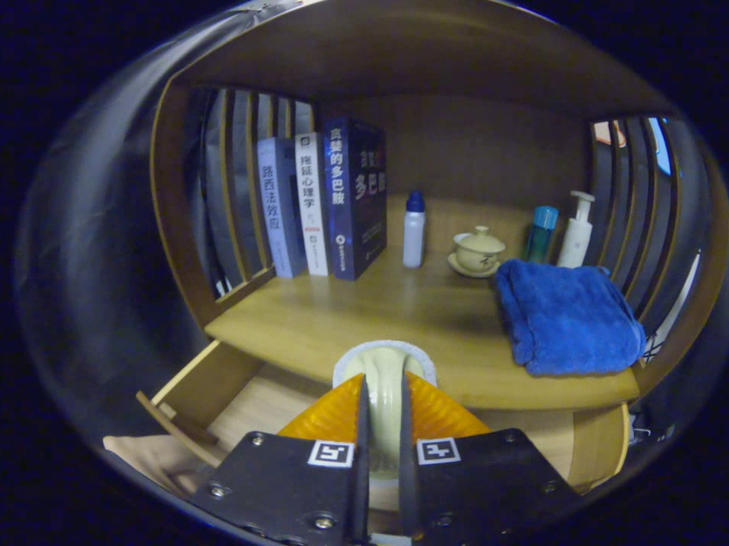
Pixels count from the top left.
(1) What depth would a depth sensor at the camera report for point column 350, row 446? No need to be exact.
Solution: 64 millimetres
(2) Pick the farther one: the desk seen at column 348, row 318 or the small white bottle seen at column 414, row 231.
Solution: the small white bottle
(3) The open drawer seen at column 219, row 379 — depth? No need to be exact.
Solution: 259 millimetres
(4) What's the depth of the lidded teacup seen at column 478, row 250 in this frame? No need to be exact.
Solution: 339 millimetres
(5) Can you estimate how far the open drawer seen at column 219, row 379 is from the lidded teacup seen at column 478, row 250? No need to be exact.
Solution: 423 millimetres
(6) Are the camera and the folded blue towel seen at column 565, row 315 less than 74 millimetres apart? Write 1 for yes and 0 for no.
Solution: 0
